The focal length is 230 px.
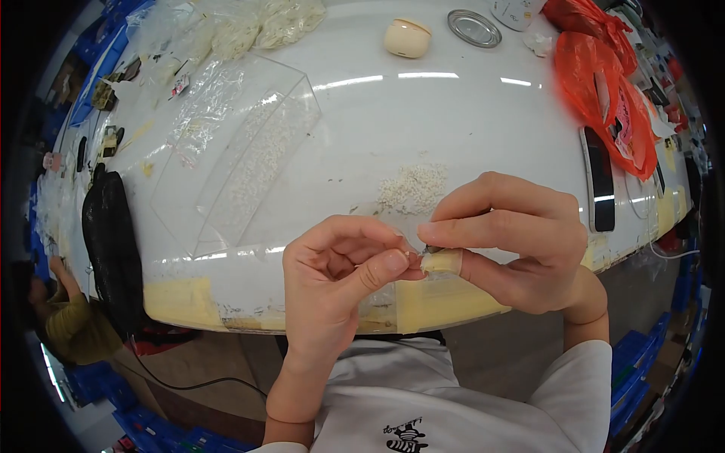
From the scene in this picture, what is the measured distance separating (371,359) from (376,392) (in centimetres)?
7.3

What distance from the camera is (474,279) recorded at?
0.367 feet

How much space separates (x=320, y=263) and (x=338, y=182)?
0.095m

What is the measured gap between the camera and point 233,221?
21.9 centimetres

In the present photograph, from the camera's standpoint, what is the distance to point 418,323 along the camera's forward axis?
0.710 ft

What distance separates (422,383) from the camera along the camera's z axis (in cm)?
28.3

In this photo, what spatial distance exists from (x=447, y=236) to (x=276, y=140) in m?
0.193

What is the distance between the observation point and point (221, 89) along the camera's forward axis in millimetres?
207

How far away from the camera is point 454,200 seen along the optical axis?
4.31 inches

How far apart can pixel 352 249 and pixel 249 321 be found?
0.166 meters

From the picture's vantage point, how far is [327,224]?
0.136 metres

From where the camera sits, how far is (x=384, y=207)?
215mm

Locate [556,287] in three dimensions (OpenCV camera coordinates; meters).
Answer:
(0.103, 0.031, 0.089)

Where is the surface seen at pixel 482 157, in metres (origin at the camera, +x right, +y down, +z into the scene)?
(0.122, -0.073, 0.209)

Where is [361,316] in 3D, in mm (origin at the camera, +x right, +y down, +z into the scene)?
(-3, 86, 216)

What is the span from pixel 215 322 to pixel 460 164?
329 millimetres

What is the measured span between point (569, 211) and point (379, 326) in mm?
192

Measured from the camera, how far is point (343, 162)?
0.217 m
